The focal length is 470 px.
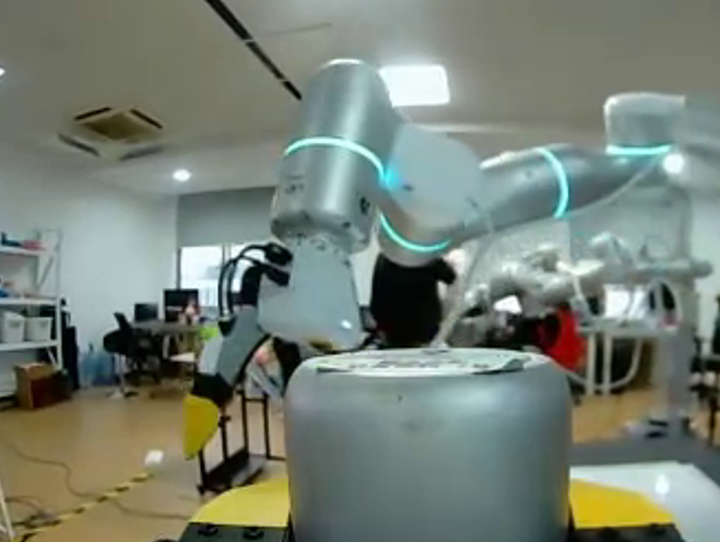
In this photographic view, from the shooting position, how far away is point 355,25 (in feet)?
8.263

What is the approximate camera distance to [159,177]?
201.05 inches

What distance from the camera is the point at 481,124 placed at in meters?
3.949

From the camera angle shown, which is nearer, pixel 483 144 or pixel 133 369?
pixel 483 144

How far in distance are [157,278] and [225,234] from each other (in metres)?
1.196

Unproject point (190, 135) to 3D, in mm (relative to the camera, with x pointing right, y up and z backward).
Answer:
(-1695, 1308, -4242)

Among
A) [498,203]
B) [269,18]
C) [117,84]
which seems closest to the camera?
[498,203]

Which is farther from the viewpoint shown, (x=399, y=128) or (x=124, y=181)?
(x=124, y=181)

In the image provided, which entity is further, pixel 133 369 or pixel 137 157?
pixel 133 369

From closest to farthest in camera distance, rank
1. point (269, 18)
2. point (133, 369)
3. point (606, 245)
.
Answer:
point (606, 245) < point (269, 18) < point (133, 369)

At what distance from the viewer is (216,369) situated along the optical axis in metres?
0.351

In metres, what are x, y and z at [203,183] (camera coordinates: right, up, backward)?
(-1.944, 1.056, -5.462)

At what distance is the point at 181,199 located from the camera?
5776 millimetres

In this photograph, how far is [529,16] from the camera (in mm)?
2272

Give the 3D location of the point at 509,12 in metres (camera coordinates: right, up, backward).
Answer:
(0.791, 1.487, -2.263)

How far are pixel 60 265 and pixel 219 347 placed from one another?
16.459ft

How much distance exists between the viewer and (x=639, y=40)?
2263 mm

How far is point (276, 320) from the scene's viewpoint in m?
0.371

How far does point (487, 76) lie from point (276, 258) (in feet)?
10.454

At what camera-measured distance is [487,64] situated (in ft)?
9.568

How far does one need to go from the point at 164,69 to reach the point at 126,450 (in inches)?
102.37

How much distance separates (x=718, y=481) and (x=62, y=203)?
5640 mm

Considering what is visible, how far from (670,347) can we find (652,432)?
45.7cm
